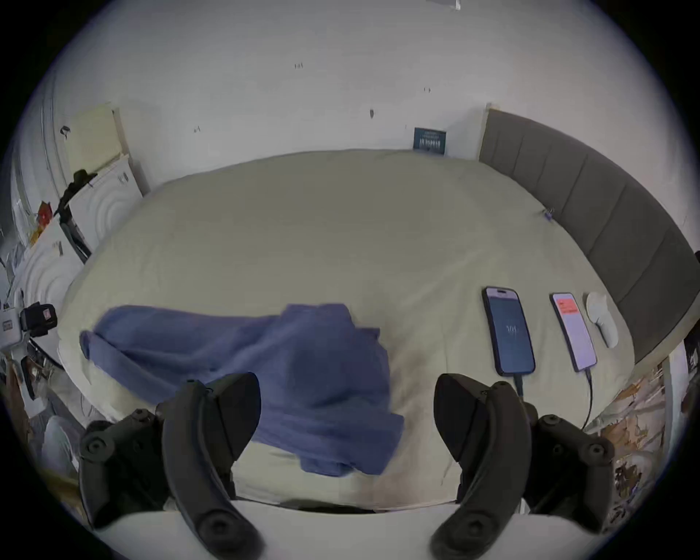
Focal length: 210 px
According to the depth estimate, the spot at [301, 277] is 12.7 in from the camera.
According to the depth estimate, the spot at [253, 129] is 32.3 in from the camera.
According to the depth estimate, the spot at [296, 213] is 17.8 in from the camera.
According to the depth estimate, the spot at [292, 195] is 20.3 in from the camera.
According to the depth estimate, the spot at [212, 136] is 31.8 in from the camera.
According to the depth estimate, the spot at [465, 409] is 2.7 in from the camera.
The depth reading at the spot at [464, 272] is 12.8 in.
